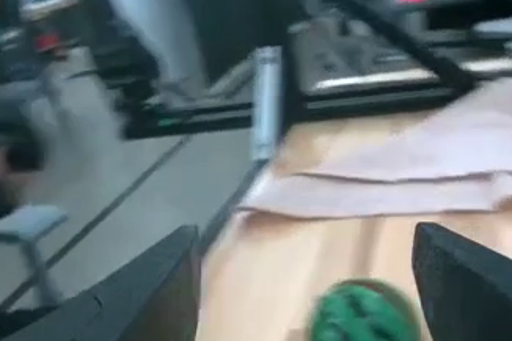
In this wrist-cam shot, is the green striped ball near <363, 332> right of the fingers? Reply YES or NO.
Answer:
YES
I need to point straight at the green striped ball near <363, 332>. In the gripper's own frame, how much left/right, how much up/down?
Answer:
0.041 m right; 0.113 m down
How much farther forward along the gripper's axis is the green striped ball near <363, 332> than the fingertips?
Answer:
about 0.106 m
